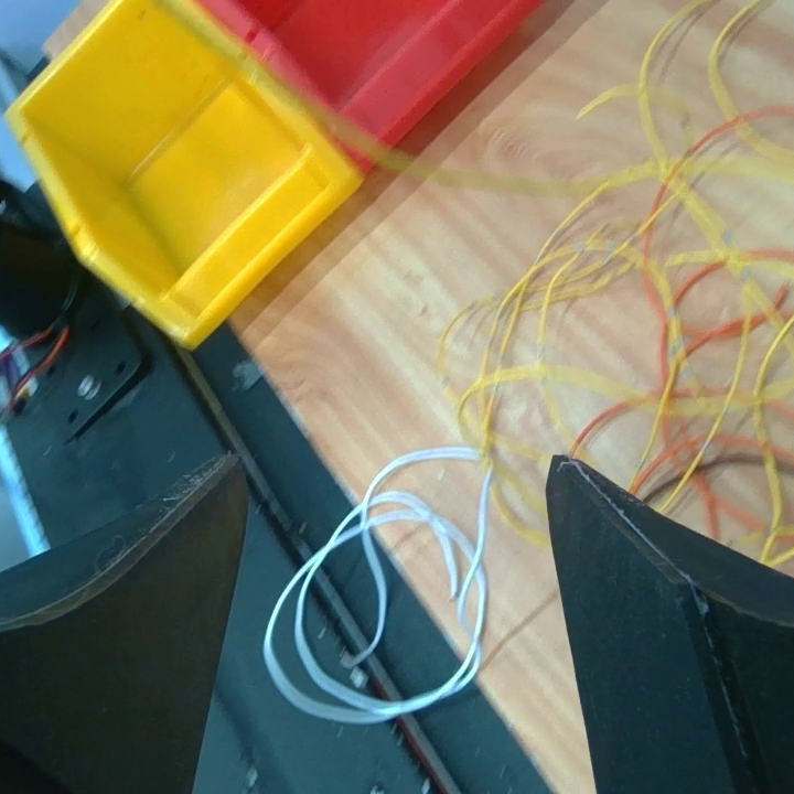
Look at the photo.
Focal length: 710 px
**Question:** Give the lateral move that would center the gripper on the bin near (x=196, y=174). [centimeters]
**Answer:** Left: 12.1 centimeters.

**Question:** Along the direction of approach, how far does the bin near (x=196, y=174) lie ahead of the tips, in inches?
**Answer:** 11.6 inches.

